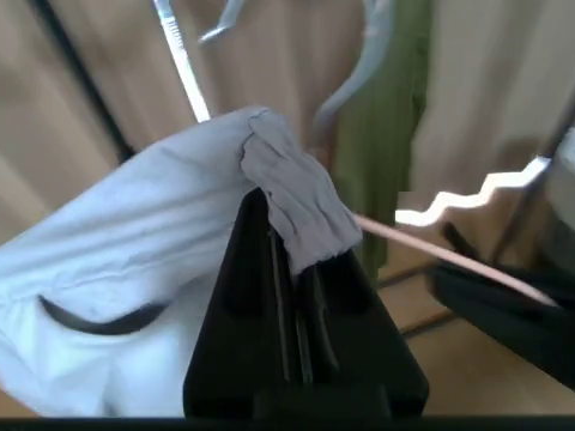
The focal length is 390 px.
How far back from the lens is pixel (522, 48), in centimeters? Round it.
84 cm.
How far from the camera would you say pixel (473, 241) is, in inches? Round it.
47 in.
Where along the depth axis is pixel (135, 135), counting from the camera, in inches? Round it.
27 in.
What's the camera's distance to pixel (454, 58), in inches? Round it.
32 in.
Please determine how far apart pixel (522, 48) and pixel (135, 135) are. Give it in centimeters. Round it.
80 cm.
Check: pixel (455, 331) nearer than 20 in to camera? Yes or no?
No.
